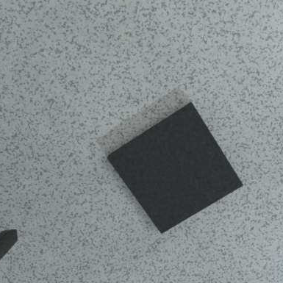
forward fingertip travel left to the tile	0.075 meters
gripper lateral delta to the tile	right 0.010 meters
